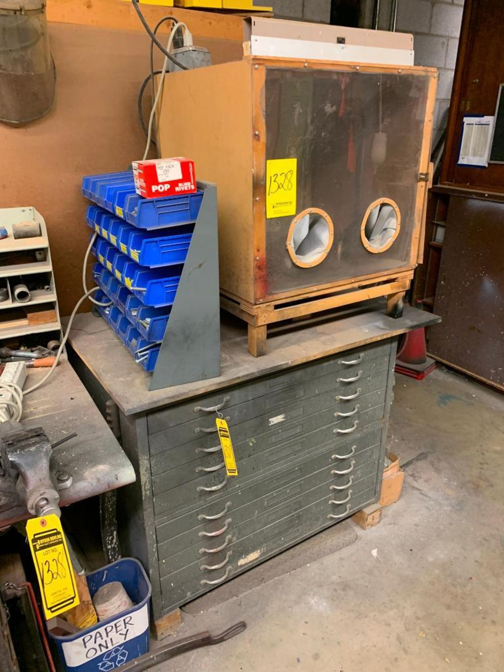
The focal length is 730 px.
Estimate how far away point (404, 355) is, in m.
3.231
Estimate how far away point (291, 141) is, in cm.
159.3
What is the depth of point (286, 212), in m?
1.633
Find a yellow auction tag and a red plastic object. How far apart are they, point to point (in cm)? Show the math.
Yellow auction tag: at (51, 564), depth ≈ 130.8 cm
Red plastic object: at (414, 356), depth ≈ 321.7 cm
Offset across the image ≈ 112.8 cm
Depth offset = 321.7 - 130.8 = 190.9 cm
Distance = √(offset across the image² + depth offset²) = √(112.8² + 190.9²) = 221.7 cm
